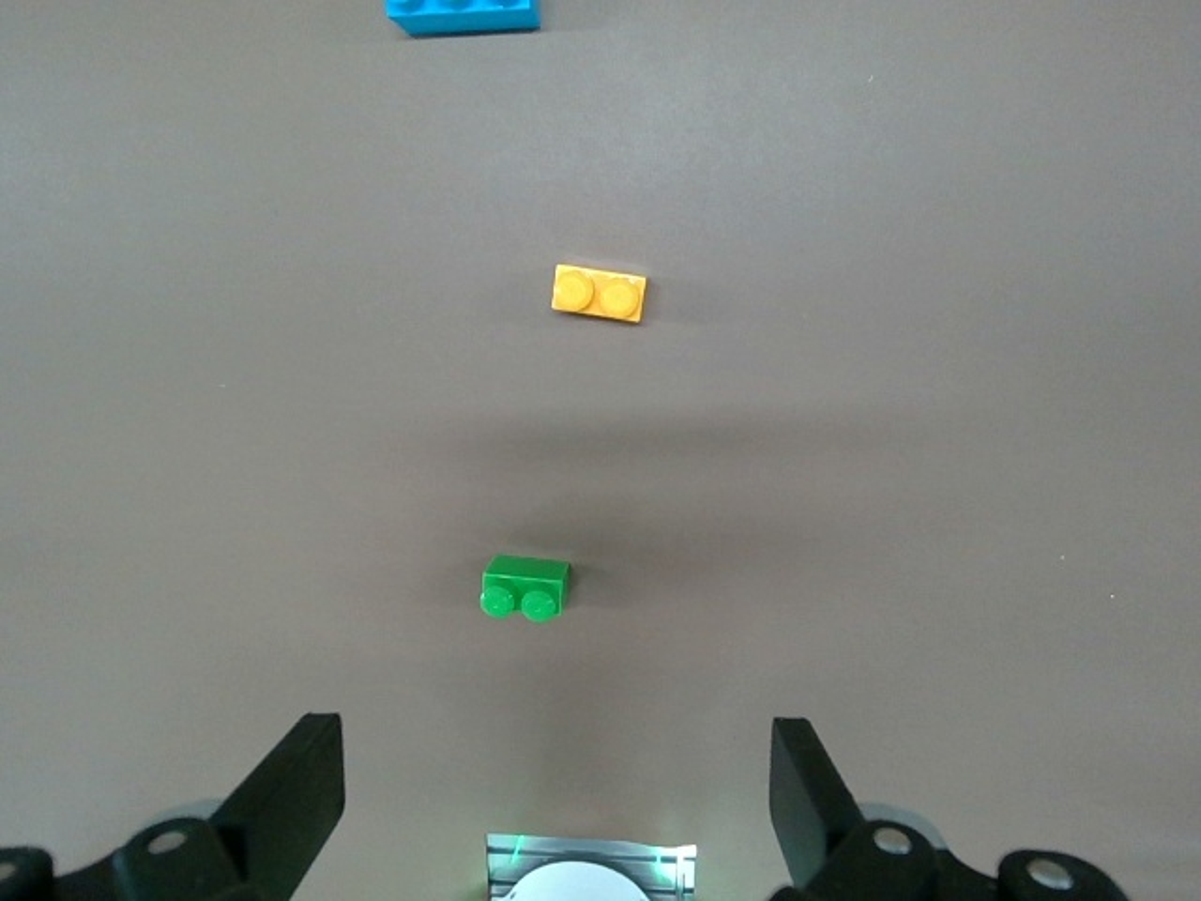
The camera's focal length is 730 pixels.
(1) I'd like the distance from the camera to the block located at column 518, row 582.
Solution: 22 inches.
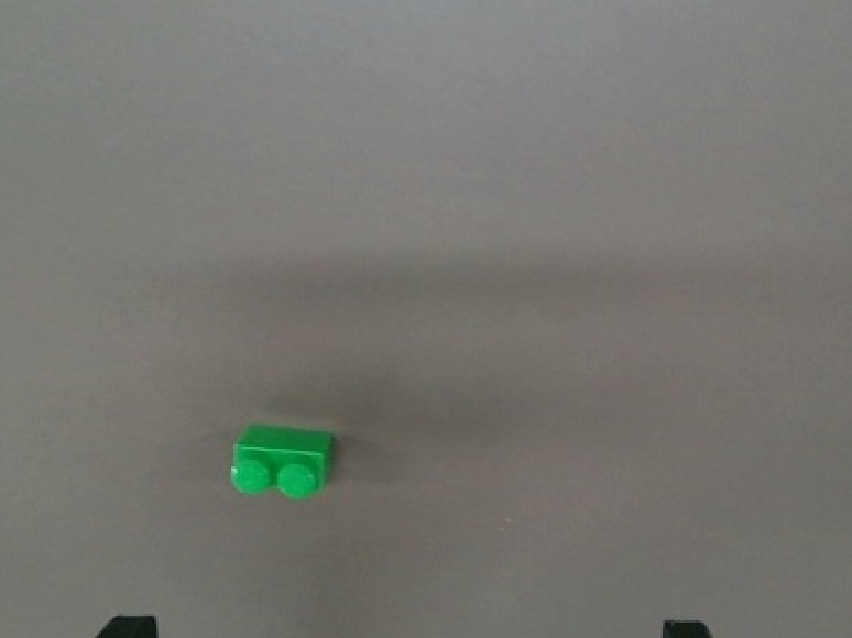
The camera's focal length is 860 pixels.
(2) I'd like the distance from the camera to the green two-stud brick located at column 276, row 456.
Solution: 23 inches.
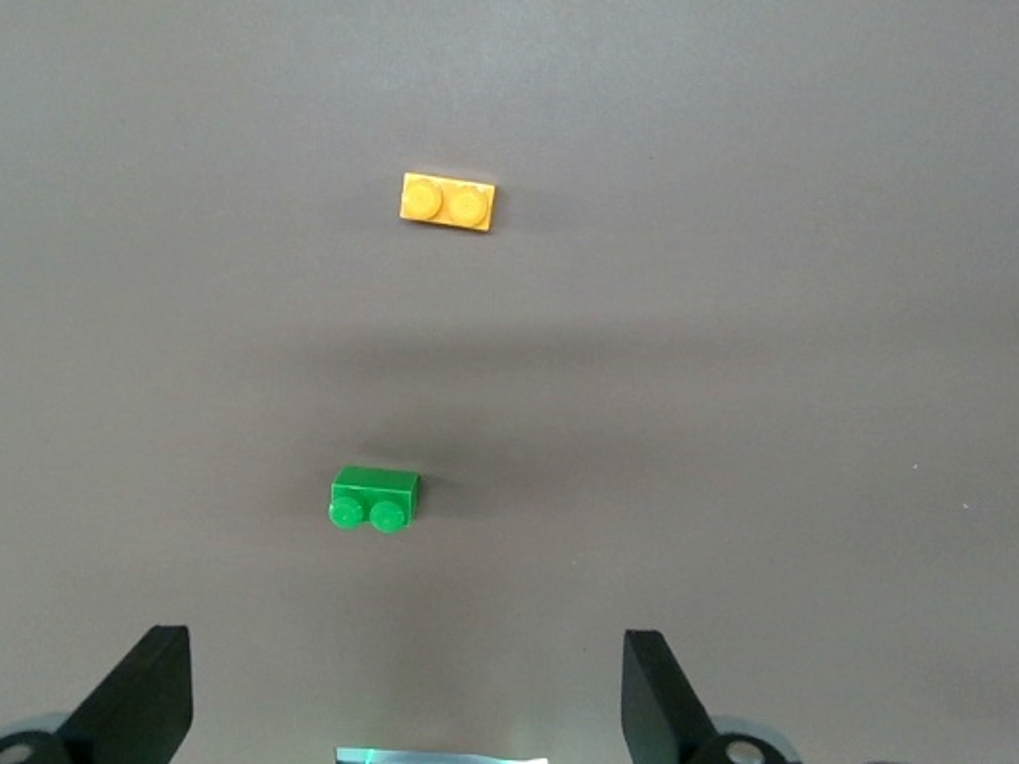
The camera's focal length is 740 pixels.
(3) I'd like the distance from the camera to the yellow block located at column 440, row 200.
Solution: 20 inches.
